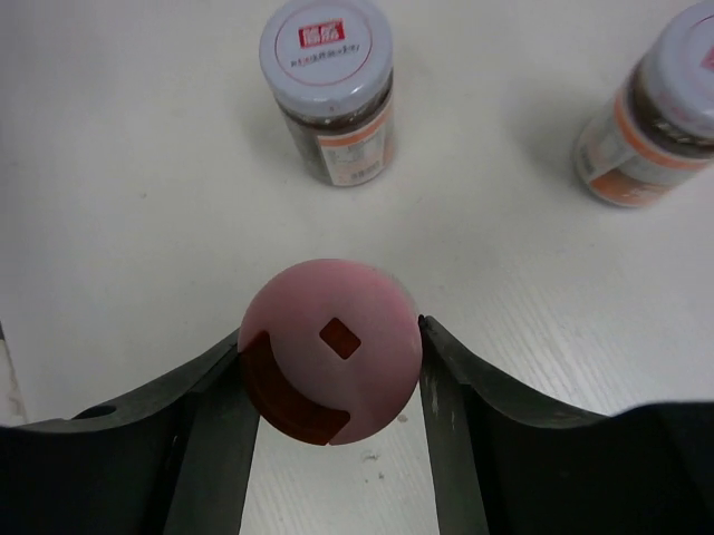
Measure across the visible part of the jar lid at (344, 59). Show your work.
Physical size ≈ 6.0 cm
Edges: (260, 59), (392, 59)
Apparent size = 392 - 260 = 132 px
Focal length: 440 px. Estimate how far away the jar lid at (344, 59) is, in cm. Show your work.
Distance from the camera = focal length · physical size / apparent size = 440 · 6.0 / 132 = 20.0 cm
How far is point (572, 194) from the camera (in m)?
0.269
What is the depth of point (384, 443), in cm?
24.6
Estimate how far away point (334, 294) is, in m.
0.112
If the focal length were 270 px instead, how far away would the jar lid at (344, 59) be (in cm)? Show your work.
Distance from the camera = focal length · physical size / apparent size = 270 · 6.0 / 132 = 12.3 cm
